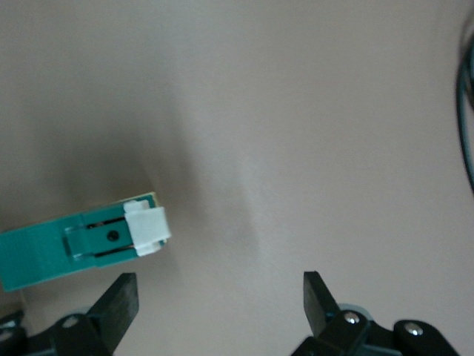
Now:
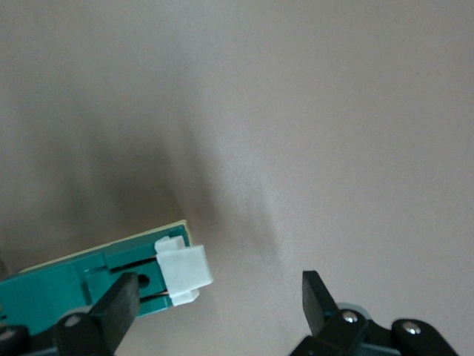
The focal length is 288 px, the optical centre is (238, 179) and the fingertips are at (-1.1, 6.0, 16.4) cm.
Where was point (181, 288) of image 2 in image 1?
[144, 241]
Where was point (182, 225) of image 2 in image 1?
[150, 195]
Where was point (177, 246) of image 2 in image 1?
[142, 207]
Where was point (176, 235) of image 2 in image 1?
[142, 199]
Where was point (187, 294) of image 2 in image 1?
[149, 246]
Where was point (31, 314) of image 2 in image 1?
[19, 263]
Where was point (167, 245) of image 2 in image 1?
[134, 207]
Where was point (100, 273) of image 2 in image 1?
[78, 230]
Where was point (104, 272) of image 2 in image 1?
[82, 229]
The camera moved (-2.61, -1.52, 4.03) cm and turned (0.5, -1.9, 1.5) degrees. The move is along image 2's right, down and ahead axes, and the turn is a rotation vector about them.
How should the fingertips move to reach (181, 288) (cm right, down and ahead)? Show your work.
In image 1: (144, 241)
Lens distortion: small
With the camera's turn undone = (144, 241) rotated by (-0.5, 1.9, -1.5) degrees = (156, 245)
Parallax in y = 245 - 288 = -43 px
Pixels from centre = 245 - 179 = 66 px
Depth = (focal length × move down - pixels from centre × move ahead) / parallax = (288 × (-1.52) - 66 × 4.03) / (-43) = (-437.76 - 265.98) / (-43) = -703.74 / (-43) = 16.4 cm
Right of the camera = (x - centre x) × depth / focal length = (181 - 238) × 16.4 / 288 = -3.2 cm
Down from the camera = (y - centre y) × depth / focal length = (288 - 179) × 16.4 / 288 = 6.2 cm
From the fingertips = (right, down, depth) - fingertips = (-3.2, 6.2, 16.4) - (-1.1, 6.0, 16.4) = (-2.1, 0.2, 0.0) cm
Would closing now pinch that exact spot? maybe
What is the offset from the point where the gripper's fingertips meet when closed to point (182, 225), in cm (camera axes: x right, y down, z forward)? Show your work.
In image 1: (150, 195)
Lens distortion: small
With the camera's turn undone = (150, 195) rotated by (-0.5, 1.9, -1.5) degrees = (161, 200)
Parallax in y = 200 - 225 = -25 px
Pixels from centre = 200 - 179 = 21 px
Depth = (focal length × move down - pixels from centre × move ahead) / parallax = (288 × (-1.52) - 21 × 4.03) / (-25) = (-437.76 - 84.63) / (-25) = -522.39 / (-25) = 20.9 cm
Right of the camera = (x - centre x) × depth / focal length = (182 - 238) × 20.9 / 288 = -4.1 cm
Down from the camera = (y - centre y) × depth / focal length = (225 - 179) × 20.9 / 288 = 3.3 cm
From the fingertips = (right, down, depth) - fingertips = (-4.1, 3.3, 20.9) - (-1.1, 6.0, 16.4) = (-3.0, -2.7, 4.5) cm
Would closing now pinch that exact spot? no
